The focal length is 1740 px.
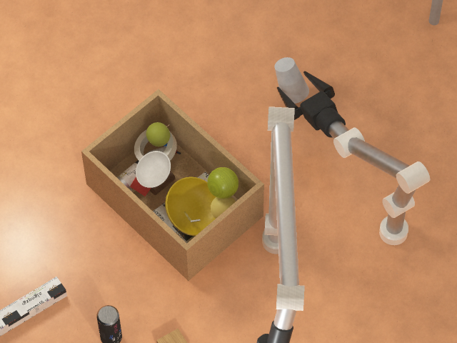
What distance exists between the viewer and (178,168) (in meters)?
4.472

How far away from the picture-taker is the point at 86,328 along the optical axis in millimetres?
4261

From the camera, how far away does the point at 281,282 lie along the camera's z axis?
3.687 m

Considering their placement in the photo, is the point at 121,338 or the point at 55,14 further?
the point at 55,14

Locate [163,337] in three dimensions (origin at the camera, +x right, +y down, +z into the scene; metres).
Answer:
(-0.155, 0.398, 4.183)

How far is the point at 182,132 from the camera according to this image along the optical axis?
442.3 cm

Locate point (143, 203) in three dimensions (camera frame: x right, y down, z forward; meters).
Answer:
(-0.206, 0.077, 4.235)

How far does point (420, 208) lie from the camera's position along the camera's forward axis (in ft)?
14.490

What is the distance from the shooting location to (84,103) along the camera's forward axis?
4571mm

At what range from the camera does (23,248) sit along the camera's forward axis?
4.367 m

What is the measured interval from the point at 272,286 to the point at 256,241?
132 mm

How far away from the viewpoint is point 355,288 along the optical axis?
14.138ft

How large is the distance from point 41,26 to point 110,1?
19.9 cm

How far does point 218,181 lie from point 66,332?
52.4cm

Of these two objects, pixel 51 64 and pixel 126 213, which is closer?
pixel 126 213

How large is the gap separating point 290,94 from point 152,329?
0.718 metres

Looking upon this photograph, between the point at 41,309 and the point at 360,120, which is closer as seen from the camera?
the point at 41,309
